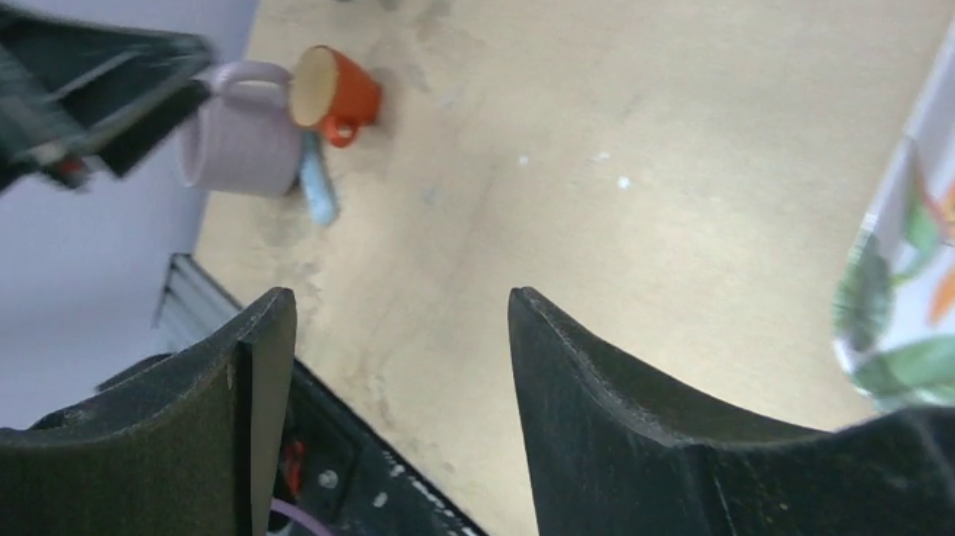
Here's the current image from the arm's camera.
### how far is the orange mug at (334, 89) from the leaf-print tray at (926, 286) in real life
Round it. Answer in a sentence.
The orange mug at (334, 89) lies at a distance from the leaf-print tray at (926, 286) of about 36 centimetres.

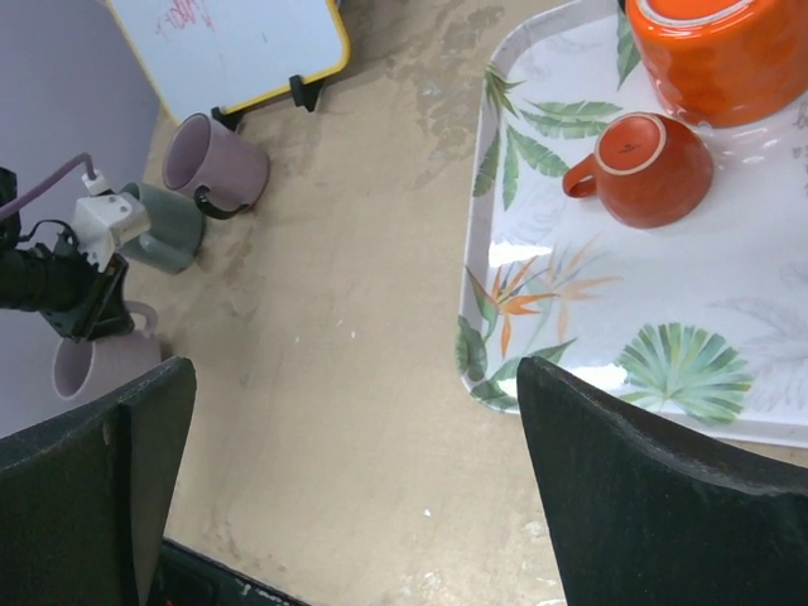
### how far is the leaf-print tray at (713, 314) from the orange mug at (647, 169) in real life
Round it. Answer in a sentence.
The leaf-print tray at (713, 314) lies at a distance from the orange mug at (647, 169) of about 9 centimetres.

